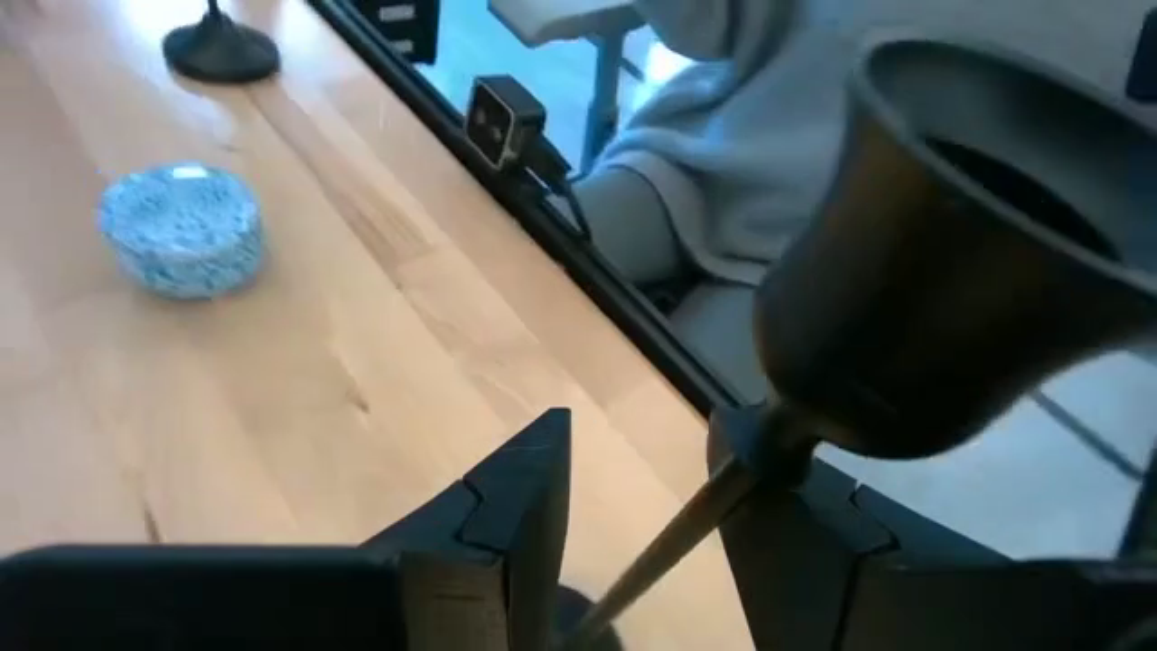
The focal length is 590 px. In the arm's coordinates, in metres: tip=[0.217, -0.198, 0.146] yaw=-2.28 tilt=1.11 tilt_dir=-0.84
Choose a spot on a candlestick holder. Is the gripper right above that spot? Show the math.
Candlestick holder: pixel (940, 255)
Spot straight below the gripper: (638, 433)
Gap right in the image ≈ 0.005 m
Gap up in the image ≈ -0.021 m, after correcting for the viewing angle (in raw pixels, the point is above the landing spot)
Image right, in the arm's axes = (cos(yaw), sin(yaw)) = (cos(-2.28), sin(-2.28)) = (-0.651, -0.759)
Image up, in the arm's axes = (-sin(yaw), cos(yaw)) = (0.759, -0.651)
Move = gap right × image right + gap up × image up = 0.005 × (-0.651, -0.759) + (-0.021) × (0.759, -0.651) = (-0.019, 0.010) m
Goal = tip + move = (0.217, -0.198) + (-0.019, 0.010) = (0.198, -0.188) m
Length of the move = √((-0.019)² + 0.010²) = 0.021 m
Lined up (within 0.02 m)? 0.021 ≥ 0.02, so no
